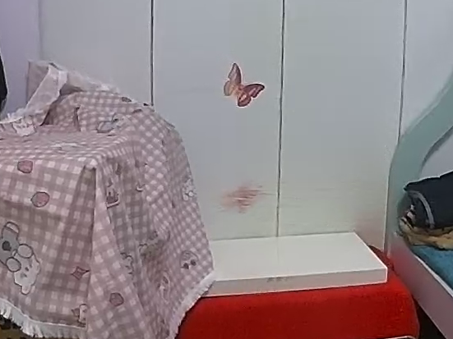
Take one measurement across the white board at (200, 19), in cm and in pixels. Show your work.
Real span ~ 39.1 cm
Opposite edges: (154, 19), (282, 21)
Span in pixels = sqrt((282 - 154)**2 + (21 - 19)**2) = 128 px
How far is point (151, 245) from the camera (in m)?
1.08
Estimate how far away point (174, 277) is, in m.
1.31
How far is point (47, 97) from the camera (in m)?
1.32
